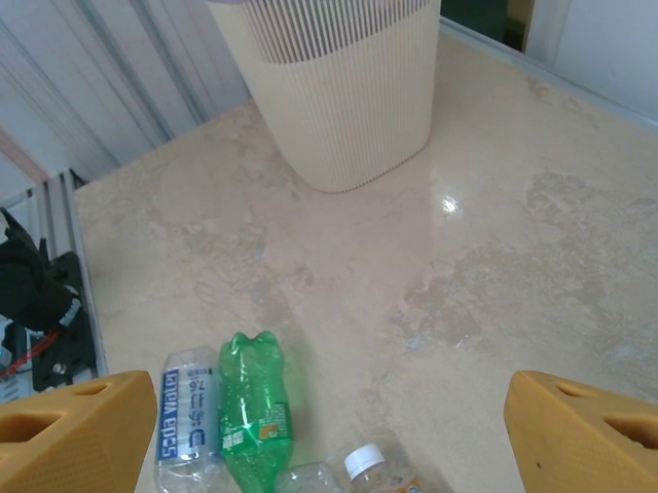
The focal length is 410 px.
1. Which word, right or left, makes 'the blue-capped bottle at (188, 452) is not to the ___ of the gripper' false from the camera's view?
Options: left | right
left
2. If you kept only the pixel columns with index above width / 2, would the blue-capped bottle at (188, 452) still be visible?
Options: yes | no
no
